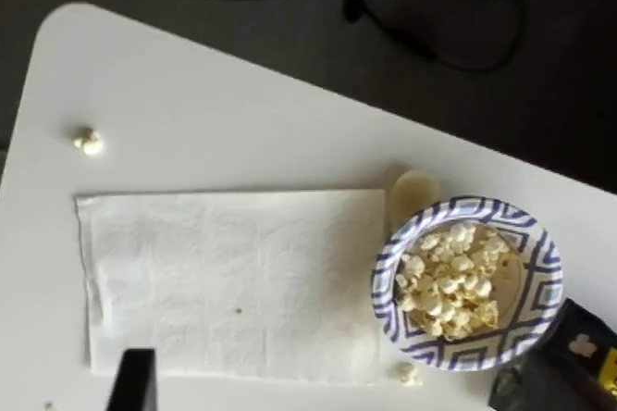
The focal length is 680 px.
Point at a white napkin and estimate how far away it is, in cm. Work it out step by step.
Position in the image: (227, 273)
Edges: (229, 193), (233, 376)
Size in pixels = sqrt((233 - 229)^2 + (376 - 193)^2) = 183 px
Physical size: about 17.6 cm
Depth = focal length * physical size / size in pixels = 680 * 17.6 / 183 = 65.4 cm
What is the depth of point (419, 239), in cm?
57.3
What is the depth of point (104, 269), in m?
0.644
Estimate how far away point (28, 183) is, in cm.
63.2
